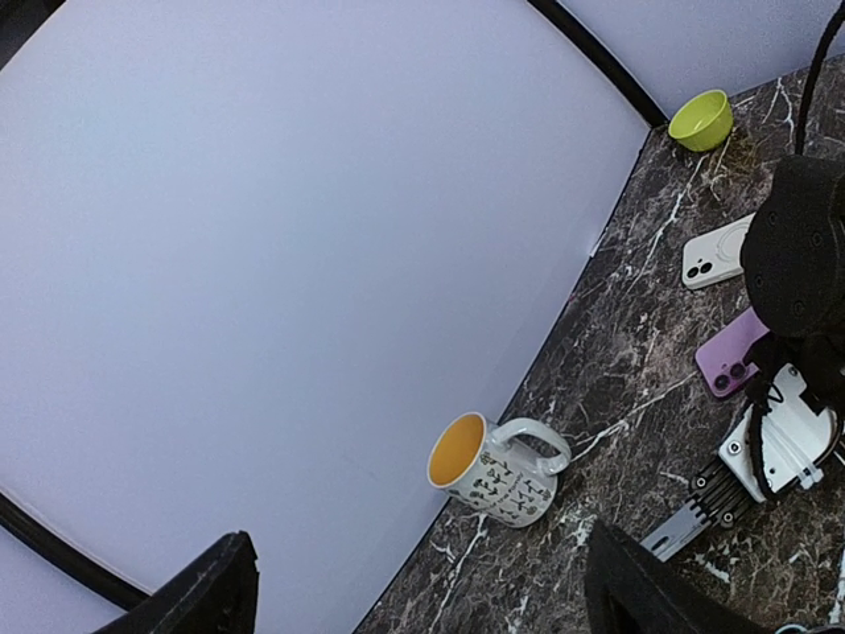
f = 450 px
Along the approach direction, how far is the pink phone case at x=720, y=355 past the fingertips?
approximately 25.0 centimetres

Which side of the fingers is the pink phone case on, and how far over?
28.5 centimetres to the right

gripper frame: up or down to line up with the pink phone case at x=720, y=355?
down

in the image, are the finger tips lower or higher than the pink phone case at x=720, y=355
lower

